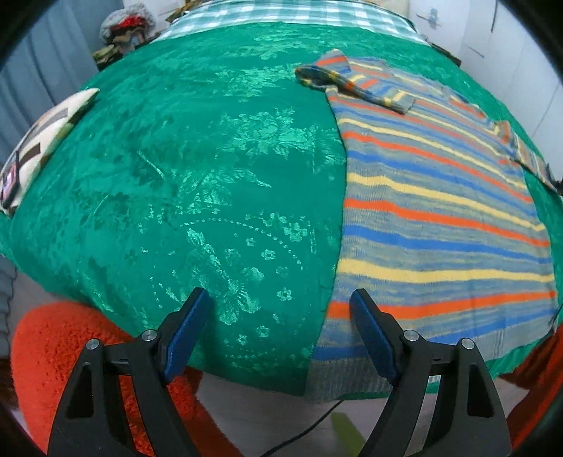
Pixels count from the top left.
**Question:** Give me the depth of the green bedspread at 193,175.
**Answer:** approximately 169 mm

**Question:** Give me the depth of the striped knit sweater at 439,210.
**Answer:** approximately 132 mm

**Question:** Give me the depth of point 399,298.
**Answer:** approximately 110 mm

**Question:** Give me the depth of point 153,334.
**Answer:** approximately 68 mm

**Question:** Give me the depth of point 386,120.
**Answer:** approximately 188 mm

**Question:** Give me the depth of point 177,300.
**Answer:** approximately 120 mm

**Question:** Estimate the distance that separates the striped knit sweater at 439,210 and the green bedspread at 193,175.
**Answer:** approximately 202 mm

**Question:** Can you tell if point 393,326 is more than 30 mm away from the camera? (yes/no)
**Answer:** yes

